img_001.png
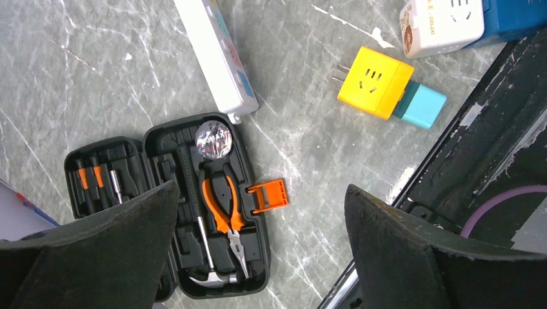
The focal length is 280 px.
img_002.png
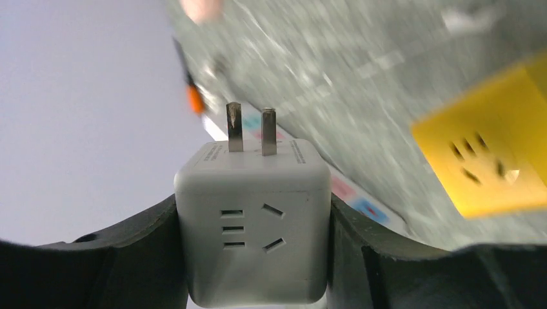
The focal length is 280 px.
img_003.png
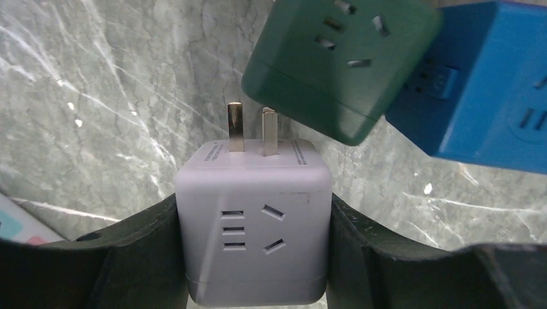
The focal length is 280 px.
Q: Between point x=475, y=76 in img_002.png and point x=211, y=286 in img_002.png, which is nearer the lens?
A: point x=211, y=286 in img_002.png
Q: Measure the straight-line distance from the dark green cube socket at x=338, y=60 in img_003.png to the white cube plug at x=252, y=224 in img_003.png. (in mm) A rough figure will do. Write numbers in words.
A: sixty-six millimetres
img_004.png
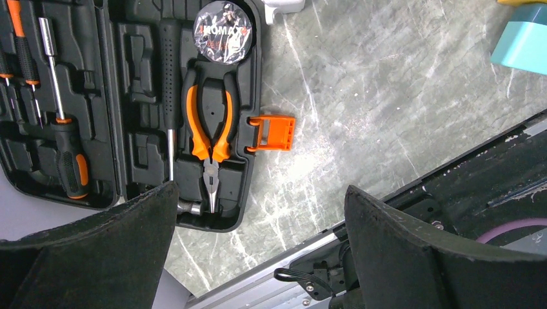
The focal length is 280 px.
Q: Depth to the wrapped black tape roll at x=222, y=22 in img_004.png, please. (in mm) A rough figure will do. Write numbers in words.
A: two hundred thirty-nine millimetres
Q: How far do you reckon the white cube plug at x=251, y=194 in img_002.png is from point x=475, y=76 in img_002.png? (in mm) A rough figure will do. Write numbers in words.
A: one hundred sixty-five millimetres
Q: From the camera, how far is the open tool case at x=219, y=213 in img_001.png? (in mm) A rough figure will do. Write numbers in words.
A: three hundred eighty-four millimetres
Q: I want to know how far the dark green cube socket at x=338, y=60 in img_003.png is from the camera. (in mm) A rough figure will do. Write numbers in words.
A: ninety-eight millimetres
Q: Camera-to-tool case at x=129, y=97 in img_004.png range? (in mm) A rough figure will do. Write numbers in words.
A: two hundred eighty-four millimetres
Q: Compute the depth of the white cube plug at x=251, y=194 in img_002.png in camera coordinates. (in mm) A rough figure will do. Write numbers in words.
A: ninety-four millimetres
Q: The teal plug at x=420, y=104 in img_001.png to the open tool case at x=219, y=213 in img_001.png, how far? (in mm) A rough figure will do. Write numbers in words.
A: two hundred eighty-one millimetres
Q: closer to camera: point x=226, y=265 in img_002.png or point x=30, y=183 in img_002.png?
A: point x=226, y=265 in img_002.png
